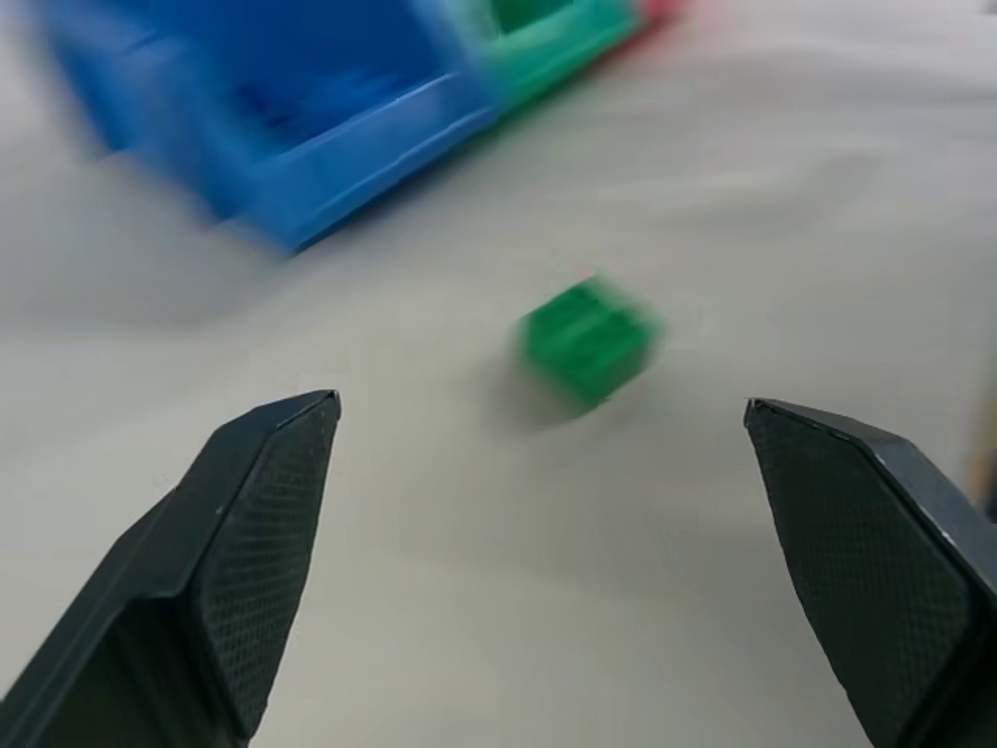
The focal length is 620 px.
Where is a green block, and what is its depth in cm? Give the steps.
Position in the image: (586, 342)
Opposite edges: (550, 302), (628, 381)
Span in pixels = √((628 − 550)² + (381 − 302)²) = 111 px
Physical span ≈ 3.6 cm
Distance from the camera = focal length × physical span / span in pixels = 620 × 3.6 / 111 = 20.1 cm
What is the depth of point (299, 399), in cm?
9.1
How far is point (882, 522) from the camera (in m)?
0.07
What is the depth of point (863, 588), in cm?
7.0
